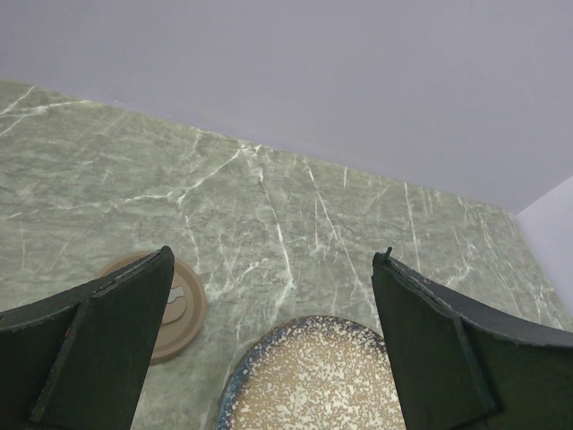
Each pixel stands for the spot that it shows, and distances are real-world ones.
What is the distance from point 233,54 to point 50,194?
0.297 meters

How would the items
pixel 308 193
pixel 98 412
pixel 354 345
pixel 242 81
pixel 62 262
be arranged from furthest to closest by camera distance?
pixel 308 193, pixel 242 81, pixel 354 345, pixel 62 262, pixel 98 412

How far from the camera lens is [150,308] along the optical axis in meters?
0.126

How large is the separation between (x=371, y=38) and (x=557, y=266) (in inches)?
26.68

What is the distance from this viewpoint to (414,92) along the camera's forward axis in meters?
0.576

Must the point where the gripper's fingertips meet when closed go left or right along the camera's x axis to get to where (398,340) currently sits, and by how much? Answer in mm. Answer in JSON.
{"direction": "right", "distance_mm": 43}

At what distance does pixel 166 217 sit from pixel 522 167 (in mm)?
747

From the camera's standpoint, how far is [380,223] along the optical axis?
618 mm

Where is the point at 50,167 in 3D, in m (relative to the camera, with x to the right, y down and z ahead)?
(-0.278, -0.058, 0.411)

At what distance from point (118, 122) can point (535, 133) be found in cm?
75.2

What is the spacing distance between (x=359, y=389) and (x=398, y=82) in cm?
45.1

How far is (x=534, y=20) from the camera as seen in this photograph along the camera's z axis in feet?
1.641

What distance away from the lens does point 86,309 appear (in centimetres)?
8.6

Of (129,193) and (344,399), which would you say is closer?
(344,399)

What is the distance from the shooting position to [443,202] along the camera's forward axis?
2.471 ft

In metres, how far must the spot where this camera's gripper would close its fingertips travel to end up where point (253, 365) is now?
0.251

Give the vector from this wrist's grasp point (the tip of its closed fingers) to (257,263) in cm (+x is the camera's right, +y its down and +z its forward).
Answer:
(-3.0, 4.3, 30.7)

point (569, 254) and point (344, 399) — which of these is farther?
point (569, 254)

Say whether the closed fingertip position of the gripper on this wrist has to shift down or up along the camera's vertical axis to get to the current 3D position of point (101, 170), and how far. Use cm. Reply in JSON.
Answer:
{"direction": "up", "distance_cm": 7.7}

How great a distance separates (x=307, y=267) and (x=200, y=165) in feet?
0.706

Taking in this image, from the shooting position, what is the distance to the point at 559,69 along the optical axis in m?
0.571

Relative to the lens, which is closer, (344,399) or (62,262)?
(62,262)

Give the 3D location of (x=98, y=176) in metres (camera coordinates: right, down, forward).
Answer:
(-0.232, -0.051, 0.433)

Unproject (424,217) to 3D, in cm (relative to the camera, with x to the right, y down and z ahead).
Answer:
(27.5, 0.0, 68.9)

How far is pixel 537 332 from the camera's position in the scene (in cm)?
6.7

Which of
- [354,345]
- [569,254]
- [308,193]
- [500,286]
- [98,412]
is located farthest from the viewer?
[569,254]

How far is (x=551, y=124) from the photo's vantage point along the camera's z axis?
666 millimetres
